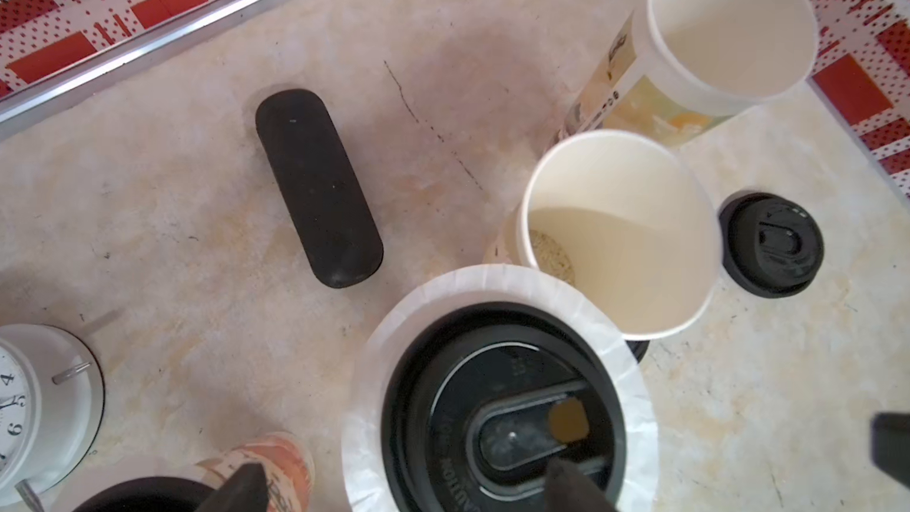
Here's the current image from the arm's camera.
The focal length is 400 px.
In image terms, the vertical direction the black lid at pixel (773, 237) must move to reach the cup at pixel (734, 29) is up.
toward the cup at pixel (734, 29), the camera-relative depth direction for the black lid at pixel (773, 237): closer
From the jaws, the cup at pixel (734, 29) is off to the right as seen in the photo.
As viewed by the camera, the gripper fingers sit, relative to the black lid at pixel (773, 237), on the left.
